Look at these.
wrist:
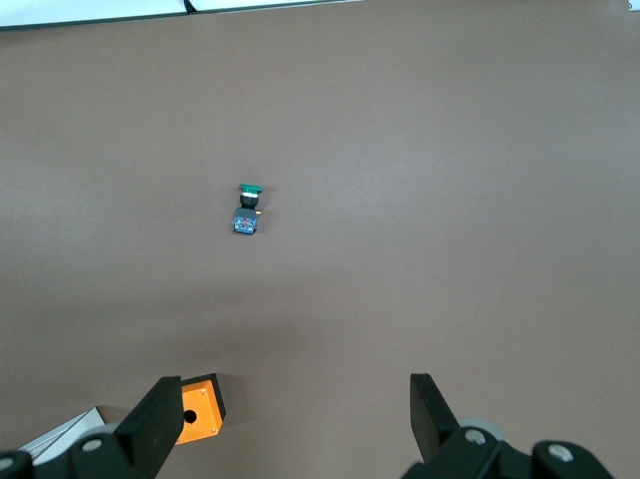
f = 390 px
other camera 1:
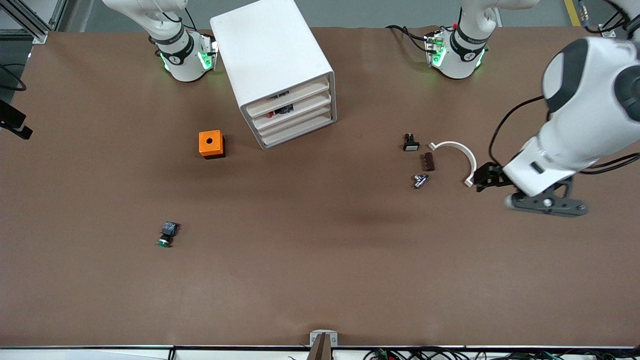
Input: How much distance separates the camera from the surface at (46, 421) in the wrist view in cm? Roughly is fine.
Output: 66
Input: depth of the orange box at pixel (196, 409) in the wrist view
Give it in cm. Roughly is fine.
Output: 61
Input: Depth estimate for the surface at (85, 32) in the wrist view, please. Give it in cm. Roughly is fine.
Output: 63
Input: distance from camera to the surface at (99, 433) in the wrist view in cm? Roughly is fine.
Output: 11
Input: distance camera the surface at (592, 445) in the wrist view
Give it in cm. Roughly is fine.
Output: 69
